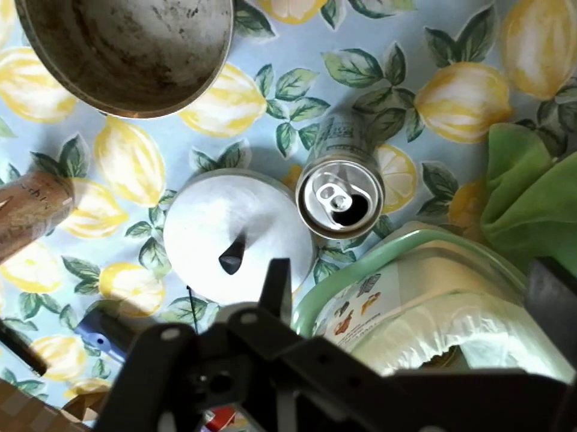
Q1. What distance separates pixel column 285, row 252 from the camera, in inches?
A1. 17.3 in

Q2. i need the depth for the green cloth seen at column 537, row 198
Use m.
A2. 0.356 m

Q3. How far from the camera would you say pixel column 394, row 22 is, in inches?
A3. 14.2 in

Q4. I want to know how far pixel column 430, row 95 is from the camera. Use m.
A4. 0.378 m

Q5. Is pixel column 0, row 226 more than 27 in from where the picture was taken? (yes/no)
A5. no

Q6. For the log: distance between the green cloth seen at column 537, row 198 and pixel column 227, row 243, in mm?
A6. 286 mm

